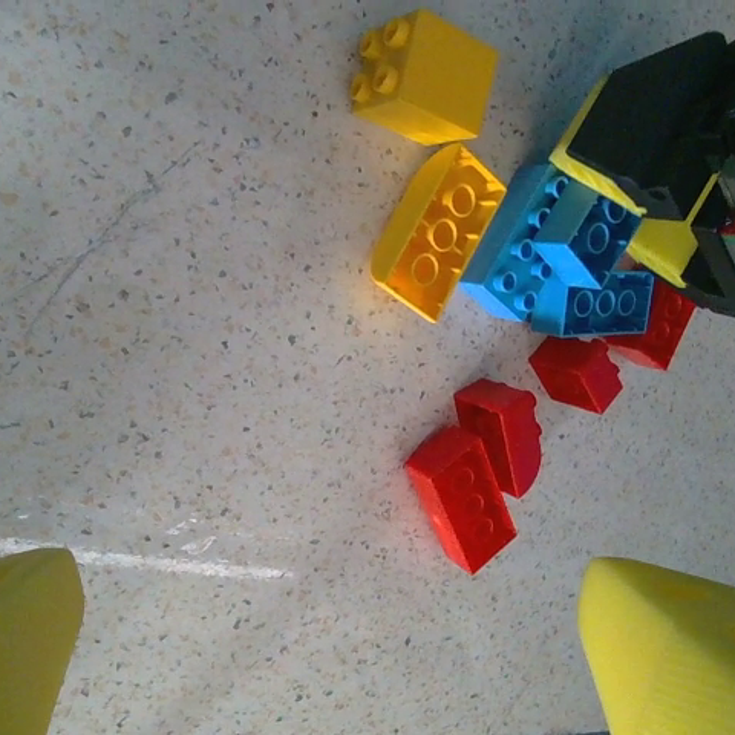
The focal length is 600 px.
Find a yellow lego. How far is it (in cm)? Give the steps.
Pixel: (423, 80)
Edge pixels: (362, 60), (488, 93)
Apparent size = √((488 - 362)² + (93 - 60)²) = 130 px
Actual size ≈ 4.8 cm
Depth = focal length · actual size / apparent size = 600 · 4.8 / 130 = 22.2 cm
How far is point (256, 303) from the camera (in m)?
0.228
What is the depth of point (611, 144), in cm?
21.3
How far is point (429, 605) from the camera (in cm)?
30.8
